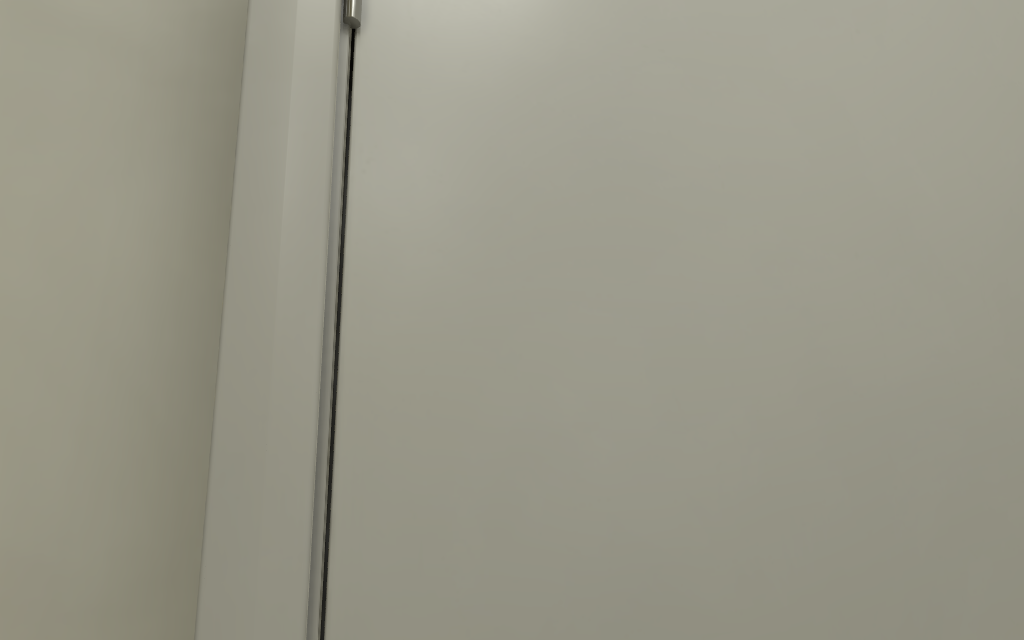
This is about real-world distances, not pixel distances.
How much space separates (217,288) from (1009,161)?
80.0cm

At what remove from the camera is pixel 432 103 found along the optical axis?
1.104 feet

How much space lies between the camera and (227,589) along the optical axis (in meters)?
0.250

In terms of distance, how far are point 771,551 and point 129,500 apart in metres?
0.493

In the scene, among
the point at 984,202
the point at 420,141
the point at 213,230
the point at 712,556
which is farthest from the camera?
the point at 984,202

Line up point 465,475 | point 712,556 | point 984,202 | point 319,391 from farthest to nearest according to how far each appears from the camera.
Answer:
point 984,202 > point 712,556 > point 465,475 > point 319,391

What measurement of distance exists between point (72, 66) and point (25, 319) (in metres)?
0.214

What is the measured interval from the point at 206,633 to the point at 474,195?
0.283 metres

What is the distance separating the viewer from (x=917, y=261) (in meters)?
0.466

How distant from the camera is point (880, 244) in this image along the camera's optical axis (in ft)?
1.488

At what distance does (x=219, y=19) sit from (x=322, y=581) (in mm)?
487

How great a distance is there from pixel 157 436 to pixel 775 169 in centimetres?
55.5

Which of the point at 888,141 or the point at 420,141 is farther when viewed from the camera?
the point at 888,141

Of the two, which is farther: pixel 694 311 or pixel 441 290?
pixel 694 311

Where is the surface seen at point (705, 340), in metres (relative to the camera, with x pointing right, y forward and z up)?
(0.147, 0.380, -0.016)

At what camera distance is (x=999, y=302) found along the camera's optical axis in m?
0.496

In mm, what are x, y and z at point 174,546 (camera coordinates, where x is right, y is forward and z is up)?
(-267, 396, -179)

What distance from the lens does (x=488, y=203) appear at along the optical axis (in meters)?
0.339

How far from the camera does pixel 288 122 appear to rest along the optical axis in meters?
0.290

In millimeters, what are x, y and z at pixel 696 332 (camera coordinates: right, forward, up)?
(139, 378, -9)

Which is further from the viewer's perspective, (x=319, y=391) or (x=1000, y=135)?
(x=1000, y=135)

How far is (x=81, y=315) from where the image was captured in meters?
0.397

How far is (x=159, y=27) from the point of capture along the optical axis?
17.46 inches
